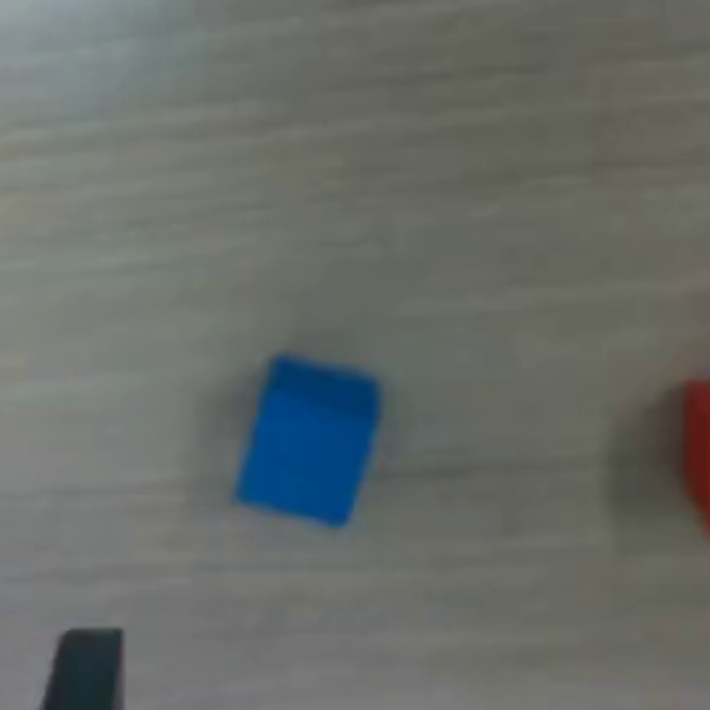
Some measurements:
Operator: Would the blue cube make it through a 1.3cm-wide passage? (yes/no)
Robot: No.
